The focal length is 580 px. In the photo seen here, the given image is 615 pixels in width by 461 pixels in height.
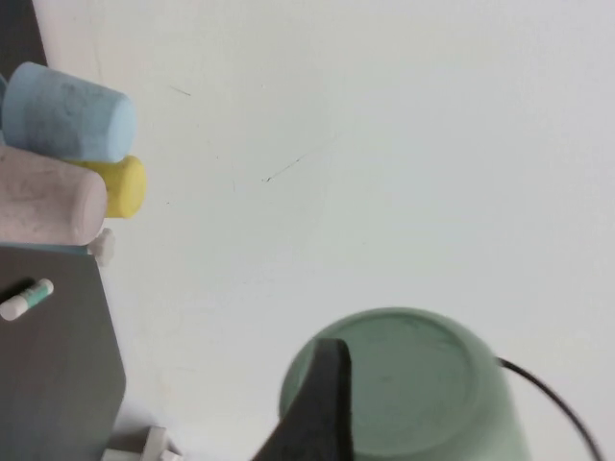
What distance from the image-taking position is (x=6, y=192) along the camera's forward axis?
0.470 meters

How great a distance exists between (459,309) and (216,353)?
411 mm

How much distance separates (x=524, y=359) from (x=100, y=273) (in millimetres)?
674

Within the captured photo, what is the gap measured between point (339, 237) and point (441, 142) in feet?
0.634

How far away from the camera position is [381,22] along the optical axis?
64.1 cm

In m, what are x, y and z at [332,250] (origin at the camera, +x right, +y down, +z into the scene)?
(0.032, 0.019, 0.822)

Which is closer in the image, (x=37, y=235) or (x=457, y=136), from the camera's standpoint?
(x=37, y=235)

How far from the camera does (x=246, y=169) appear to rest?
0.769m

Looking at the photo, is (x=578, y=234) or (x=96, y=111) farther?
(x=578, y=234)

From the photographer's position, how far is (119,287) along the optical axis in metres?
0.941

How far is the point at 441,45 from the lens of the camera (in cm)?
64.6

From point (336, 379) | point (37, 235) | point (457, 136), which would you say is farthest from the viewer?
point (457, 136)

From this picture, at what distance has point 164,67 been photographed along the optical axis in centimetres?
70.4

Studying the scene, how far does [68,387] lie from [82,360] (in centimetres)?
5.0

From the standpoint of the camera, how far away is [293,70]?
683 millimetres

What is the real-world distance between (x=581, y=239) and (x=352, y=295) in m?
0.317

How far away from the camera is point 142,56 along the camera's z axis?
0.700m

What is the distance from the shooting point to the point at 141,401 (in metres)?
1.111

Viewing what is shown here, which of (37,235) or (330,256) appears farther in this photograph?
(330,256)

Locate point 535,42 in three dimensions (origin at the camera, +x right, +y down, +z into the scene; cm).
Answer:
(24.1, -20.8, 63.1)

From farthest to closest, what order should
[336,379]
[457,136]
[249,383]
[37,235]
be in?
[249,383] > [457,136] > [37,235] > [336,379]

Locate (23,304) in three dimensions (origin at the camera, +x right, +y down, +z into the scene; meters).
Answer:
(-0.346, 0.083, 0.711)

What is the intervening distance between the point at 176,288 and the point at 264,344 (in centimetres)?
16.9
